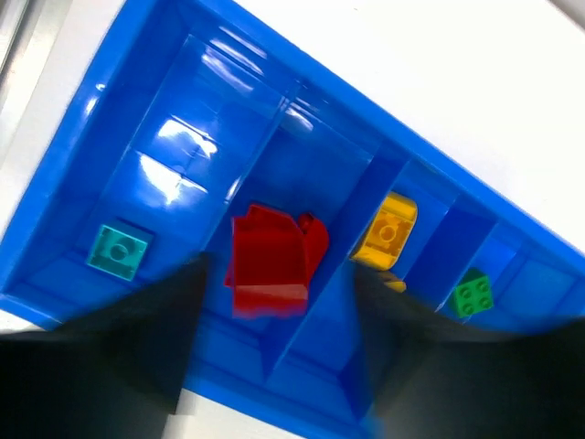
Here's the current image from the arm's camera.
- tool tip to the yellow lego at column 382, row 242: 14.8 centimeters.
